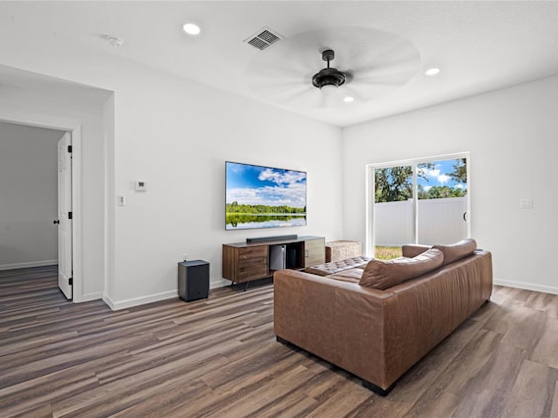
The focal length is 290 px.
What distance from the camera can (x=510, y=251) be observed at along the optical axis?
3982 millimetres

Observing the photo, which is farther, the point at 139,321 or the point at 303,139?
the point at 303,139

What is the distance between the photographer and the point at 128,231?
3.36 meters

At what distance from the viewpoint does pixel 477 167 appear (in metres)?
4.28

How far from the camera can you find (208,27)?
2731mm

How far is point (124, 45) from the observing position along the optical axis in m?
3.04

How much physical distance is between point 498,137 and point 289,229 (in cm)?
335

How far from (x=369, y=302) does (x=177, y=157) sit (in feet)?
9.78

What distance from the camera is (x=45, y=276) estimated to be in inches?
195

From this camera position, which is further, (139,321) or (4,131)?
(4,131)

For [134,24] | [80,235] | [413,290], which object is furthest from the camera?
[80,235]

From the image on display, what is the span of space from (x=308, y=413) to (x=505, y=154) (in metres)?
4.29

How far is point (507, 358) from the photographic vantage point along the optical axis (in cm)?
210

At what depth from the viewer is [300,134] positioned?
527 centimetres

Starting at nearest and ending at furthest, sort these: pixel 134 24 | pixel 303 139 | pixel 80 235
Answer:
1. pixel 134 24
2. pixel 80 235
3. pixel 303 139

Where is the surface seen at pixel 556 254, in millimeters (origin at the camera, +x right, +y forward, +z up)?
(3495, 3619, -575)

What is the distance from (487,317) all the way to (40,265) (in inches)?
293

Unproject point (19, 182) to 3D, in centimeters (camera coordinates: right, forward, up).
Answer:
(-504, 579, 51)

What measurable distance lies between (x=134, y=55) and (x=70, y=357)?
9.77ft

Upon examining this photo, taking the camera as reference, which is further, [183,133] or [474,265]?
[183,133]

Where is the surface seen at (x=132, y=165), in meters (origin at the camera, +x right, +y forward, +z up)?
(-1.68, 3.39, 0.50)

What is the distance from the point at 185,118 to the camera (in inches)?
150

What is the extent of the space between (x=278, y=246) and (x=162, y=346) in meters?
2.22
